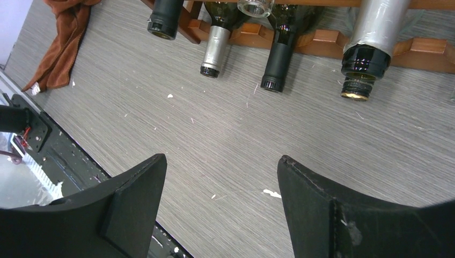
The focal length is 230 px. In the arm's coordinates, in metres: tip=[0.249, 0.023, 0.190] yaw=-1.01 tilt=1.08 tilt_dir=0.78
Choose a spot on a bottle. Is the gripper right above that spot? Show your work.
Bottle: at (294, 19)
Going straight down, the gripper lands at: (273, 165)
Offset right in the image ≈ 0.042 m
Offset up in the image ≈ 0.173 m
Image right, in the arm's axes = (cos(yaw), sin(yaw)) = (cos(-1.01), sin(-1.01)) = (0.532, -0.847)
Image up, in the arm's axes = (-sin(yaw), cos(yaw)) = (0.847, 0.532)
Move = offset right × image right + offset up × image up = 0.042 × (0.532, -0.847) + 0.173 × (0.847, 0.532) = (0.169, 0.056) m
Goal = tip + move = (0.249, 0.023) + (0.169, 0.056) = (0.418, 0.079) m
Length of the move = √(0.169² + 0.056²) = 0.178 m
Lined up (within 0.02 m)? 0.178 ≥ 0.02, so no
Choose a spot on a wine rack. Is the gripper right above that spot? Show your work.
Wine rack: at (420, 53)
Going straight down, the gripper lands at: (273, 165)
Offset right in the image ≈ 0.159 m
Offset up in the image ≈ 0.107 m
Image right, in the arm's axes = (cos(yaw), sin(yaw)) = (cos(-1.01), sin(-1.01)) = (0.532, -0.847)
Image up, in the arm's axes = (-sin(yaw), cos(yaw)) = (0.847, 0.532)
Move = offset right × image right + offset up × image up = 0.159 × (0.532, -0.847) + 0.107 × (0.847, 0.532) = (0.175, -0.078) m
Goal = tip + move = (0.249, 0.023) + (0.175, -0.078) = (0.424, -0.055) m
Length of the move = √(0.175² + (-0.078)²) = 0.192 m
Lined up (within 0.02 m)? 0.192 ≥ 0.02, so no
